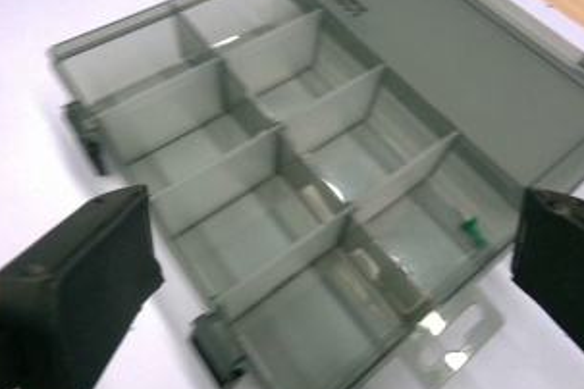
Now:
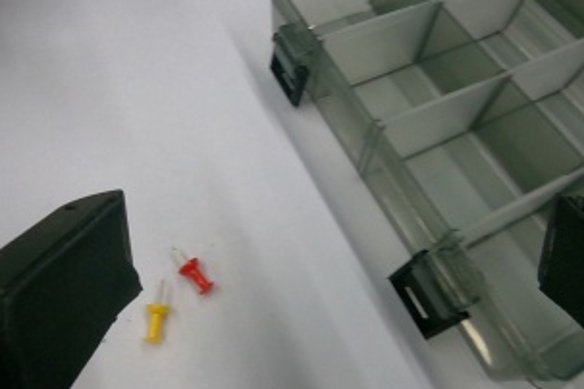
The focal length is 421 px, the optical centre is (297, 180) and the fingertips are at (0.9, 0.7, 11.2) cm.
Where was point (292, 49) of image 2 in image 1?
[79, 126]
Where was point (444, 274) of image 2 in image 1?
[217, 338]
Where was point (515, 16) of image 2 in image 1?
[319, 51]
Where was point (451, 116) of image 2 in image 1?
[249, 165]
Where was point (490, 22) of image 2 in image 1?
[295, 60]
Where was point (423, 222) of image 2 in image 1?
[197, 290]
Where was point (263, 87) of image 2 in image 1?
[72, 158]
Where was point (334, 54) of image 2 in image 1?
[113, 130]
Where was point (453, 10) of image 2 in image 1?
[236, 66]
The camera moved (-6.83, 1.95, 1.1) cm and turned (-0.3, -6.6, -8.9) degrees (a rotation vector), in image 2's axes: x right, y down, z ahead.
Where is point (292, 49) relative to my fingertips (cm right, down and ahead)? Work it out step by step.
In image 1: (79, 126)
Lens distortion: small
Without the rotation = (79, 126) rotated by (0.3, 6.6, 8.9) degrees = (147, 99)
Disparity in x = 147 - 292 = -145 px
Pixels from centre = 147 - 297 = -150 px
Depth = (focal length × move right - pixels from centre × move ahead) / disparity = (421 × (-6.83) - (-150) × 1.1) / (-145) = (-2875.43 - (-165)) / (-145) = -2710.43 / (-145) = 18.7 cm
Right of the camera = (x - centre x) × depth / focal length = (292 - 297) × 18.7 / 421 = -0.2 cm
Down from the camera = (y - centre y) × depth / focal length = (49 - 180) × 18.7 / 421 = -5.8 cm
Offset = (right, down, depth) - fingertips = (-0.2, -5.8, 18.7) - (0.9, 0.7, 11.2) = (-1.1, -6.5, 7.5) cm
Between the fingers? no
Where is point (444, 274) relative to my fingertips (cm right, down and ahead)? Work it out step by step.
In image 1: (217, 338)
Lens distortion: small
Without the rotation = (217, 338) rotated by (0.3, 6.6, 8.9) degrees = (244, 322)
Disparity in x = 244 - 444 = -200 px
Pixels from centre = 244 - 297 = -53 px
Depth = (focal length × move right - pixels from centre × move ahead) / disparity = (421 × (-6.83) - (-53) × 1.1) / (-200) = (-2875.43 - (-58.3)) / (-200) = -2817.13 / (-200) = 14.1 cm
Right of the camera = (x - centre x) × depth / focal length = (444 - 297) × 14.1 / 421 = 4.9 cm
Down from the camera = (y - centre y) × depth / focal length = (274 - 180) × 14.1 / 421 = 3.1 cm
Offset = (right, down, depth) - fingertips = (4.9, 3.1, 14.1) - (0.9, 0.7, 11.2) = (4.0, 2.4, 2.9) cm
Between the fingers? no
